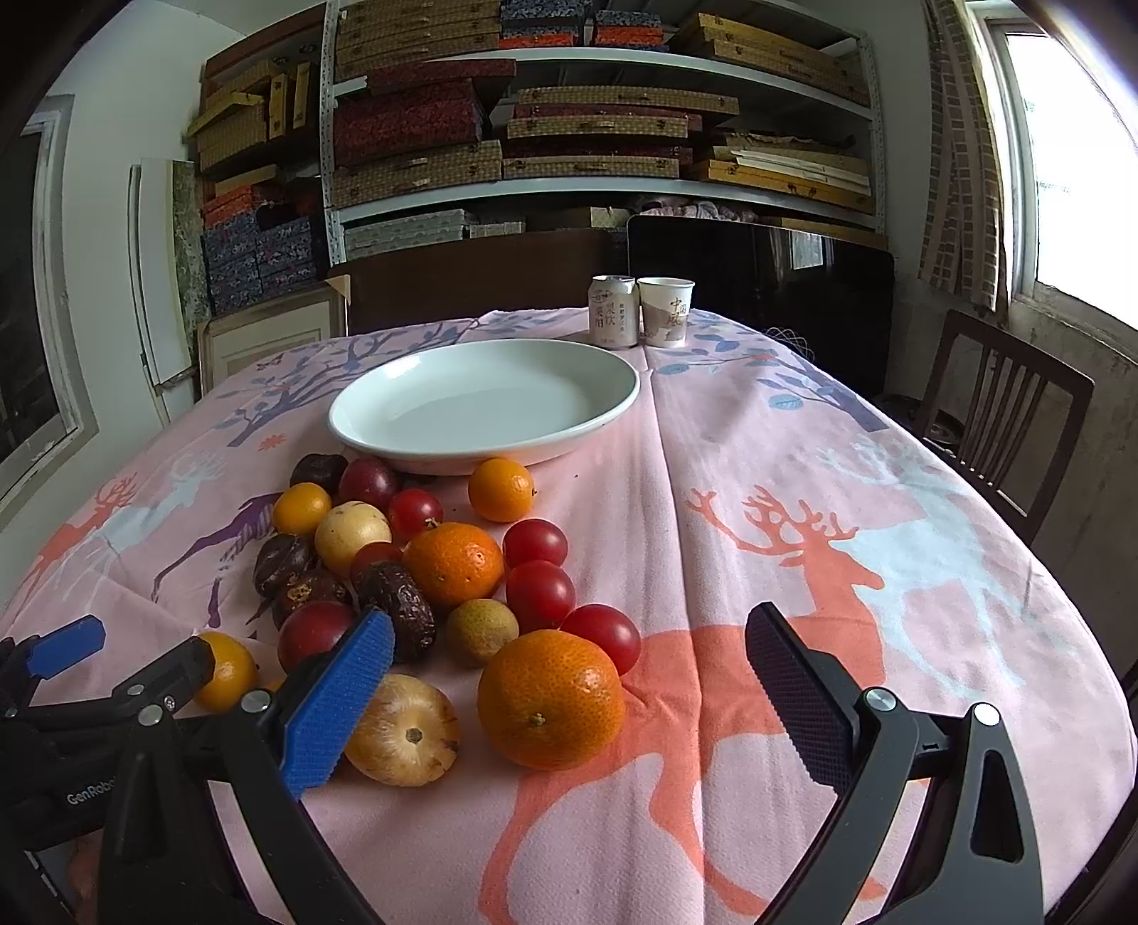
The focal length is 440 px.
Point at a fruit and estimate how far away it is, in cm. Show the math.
Pixel: (454, 571)
Edges: (432, 525), (479, 599)
Size in the image = √((479 − 432)² + (599 − 525)²) = 88 px
Actual size ≈ 3.7 cm
Depth = focal length × actual size ÷ size in the image = 440 × 3.7 ÷ 88 = 18.5 cm
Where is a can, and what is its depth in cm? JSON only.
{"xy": [614, 309], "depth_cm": 50.6}
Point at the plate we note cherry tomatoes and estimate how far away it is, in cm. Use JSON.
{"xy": [534, 543], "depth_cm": 20.0}
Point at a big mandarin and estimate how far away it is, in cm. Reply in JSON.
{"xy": [551, 700], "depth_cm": 11.4}
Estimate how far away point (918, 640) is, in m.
0.148
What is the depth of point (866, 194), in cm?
103.6
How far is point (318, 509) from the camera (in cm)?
23.0
